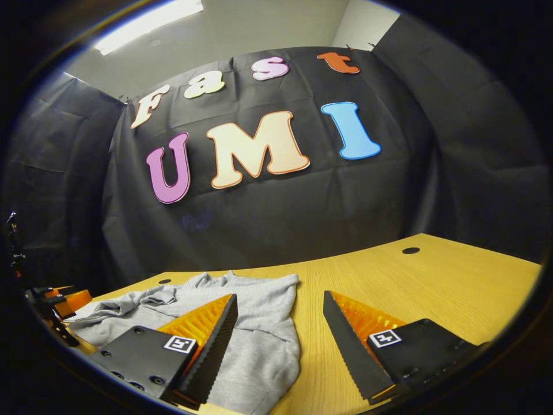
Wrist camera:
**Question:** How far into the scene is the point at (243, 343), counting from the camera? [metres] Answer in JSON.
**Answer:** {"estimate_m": 0.188}

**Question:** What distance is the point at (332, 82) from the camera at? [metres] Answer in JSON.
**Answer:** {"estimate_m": 0.624}

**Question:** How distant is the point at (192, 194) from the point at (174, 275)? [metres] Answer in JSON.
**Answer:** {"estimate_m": 0.401}

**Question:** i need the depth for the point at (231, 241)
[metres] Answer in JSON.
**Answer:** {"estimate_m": 0.666}

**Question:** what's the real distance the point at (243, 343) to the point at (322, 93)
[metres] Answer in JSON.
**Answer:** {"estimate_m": 0.919}

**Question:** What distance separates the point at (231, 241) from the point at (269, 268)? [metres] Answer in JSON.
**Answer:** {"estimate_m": 0.179}

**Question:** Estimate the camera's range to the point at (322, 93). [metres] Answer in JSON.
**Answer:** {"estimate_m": 0.630}

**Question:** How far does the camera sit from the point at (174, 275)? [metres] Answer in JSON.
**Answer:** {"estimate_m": 0.659}

